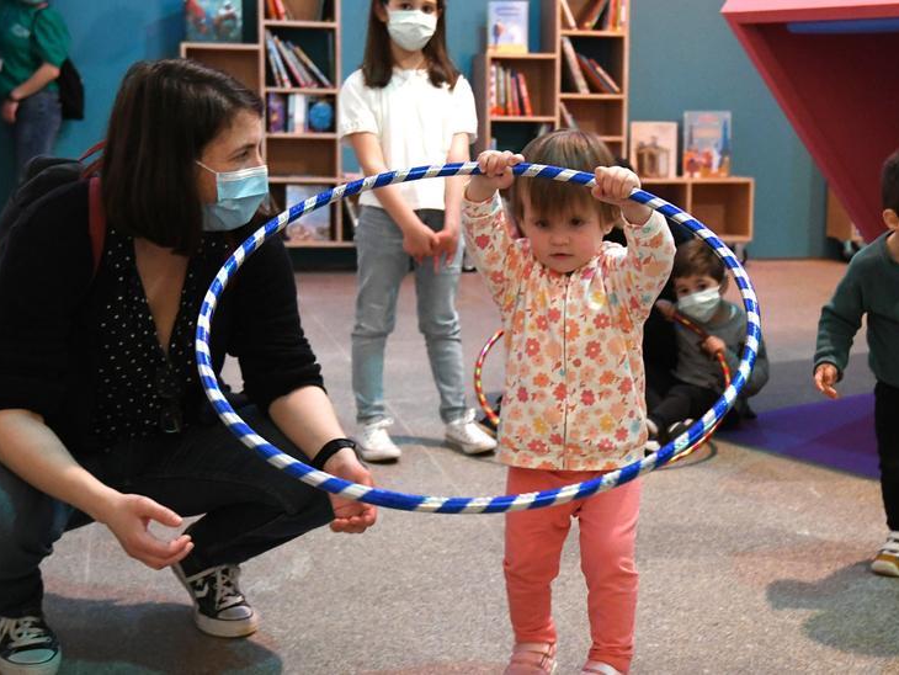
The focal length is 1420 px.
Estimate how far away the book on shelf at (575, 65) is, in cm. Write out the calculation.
Endpoints: (563, 36), (583, 94)
Physical size ≈ 35.2 cm
Apparent size = √((583 − 563)² + (94 − 36)²) = 61 px
Depth = focal length × physical size ÷ apparent size = 1420 × 35.2 ÷ 61 = 819.4 cm
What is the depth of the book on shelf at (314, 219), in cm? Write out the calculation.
Endpoints: (308, 185), (308, 243)
Physical size ≈ 33.3 cm
Apparent size = 243 − 185 = 58 px
Depth = focal length × physical size ÷ apparent size = 1420 × 33.3 ÷ 58 = 815.3 cm
